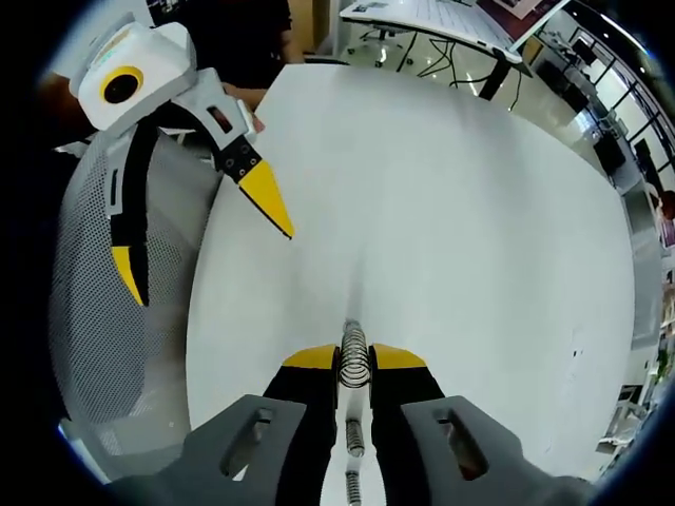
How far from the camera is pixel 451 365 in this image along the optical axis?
0.645 ft

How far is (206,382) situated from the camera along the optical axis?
0.180 metres

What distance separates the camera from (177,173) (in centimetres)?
19.1

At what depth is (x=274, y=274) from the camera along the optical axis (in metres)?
0.216

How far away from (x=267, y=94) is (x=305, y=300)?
33.1cm

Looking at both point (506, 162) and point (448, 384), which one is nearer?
point (448, 384)

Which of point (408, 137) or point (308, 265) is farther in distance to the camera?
point (408, 137)

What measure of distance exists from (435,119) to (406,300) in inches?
10.76

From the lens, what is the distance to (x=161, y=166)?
0.166 metres

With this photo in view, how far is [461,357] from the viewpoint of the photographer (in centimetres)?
19.9

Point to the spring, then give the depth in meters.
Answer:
(355,355), 0.114 meters

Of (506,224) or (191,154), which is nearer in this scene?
(191,154)

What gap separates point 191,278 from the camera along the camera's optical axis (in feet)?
0.740

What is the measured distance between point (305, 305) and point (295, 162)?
165 mm

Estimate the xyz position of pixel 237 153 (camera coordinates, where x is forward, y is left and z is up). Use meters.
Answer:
(0.111, 0.063, 0.056)

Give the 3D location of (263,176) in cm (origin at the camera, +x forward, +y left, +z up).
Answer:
(11.7, 4.7, 4.2)

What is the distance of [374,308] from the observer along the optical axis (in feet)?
0.694

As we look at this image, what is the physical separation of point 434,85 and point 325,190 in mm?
313
